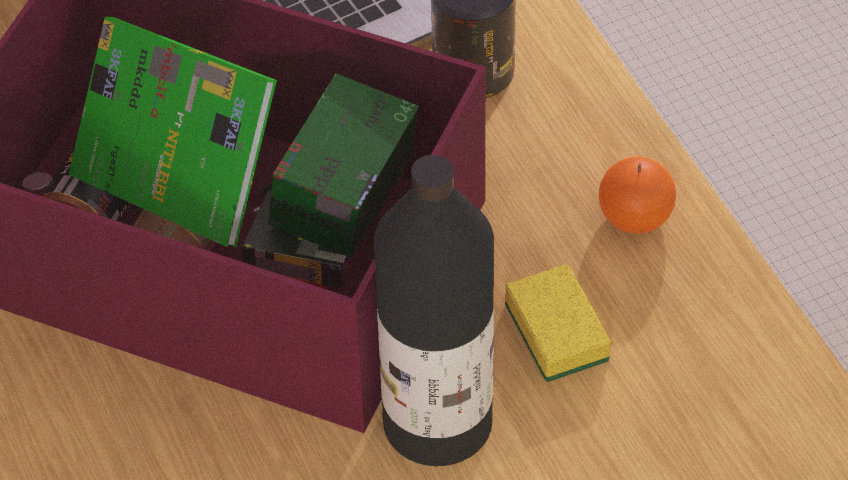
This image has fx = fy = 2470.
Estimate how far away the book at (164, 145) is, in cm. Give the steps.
Real span: about 13.9 cm
Edge pixels: (141, 207), (201, 51)
Apparent span = sqrt((201 - 141)^2 + (207 - 51)^2) = 167 px
Distance = focal length * real span / apparent span = 2470 * 13.9 / 167 = 205.6 cm
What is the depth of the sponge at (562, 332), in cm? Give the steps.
Real span: about 9.1 cm
Edge pixels: (532, 275), (582, 369)
Apparent span = sqrt((582 - 532)^2 + (369 - 275)^2) = 106 px
Distance = focal length * real span / apparent span = 2470 * 9.1 / 106 = 212.0 cm
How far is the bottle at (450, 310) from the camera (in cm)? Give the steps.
Real span: about 8.6 cm
Edge pixels: (377, 310), (493, 310)
Apparent span = 493 - 377 = 116 px
Distance = focal length * real span / apparent span = 2470 * 8.6 / 116 = 183.1 cm
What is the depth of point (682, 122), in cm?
297.6
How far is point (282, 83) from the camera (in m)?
2.108
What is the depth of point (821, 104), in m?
2.990
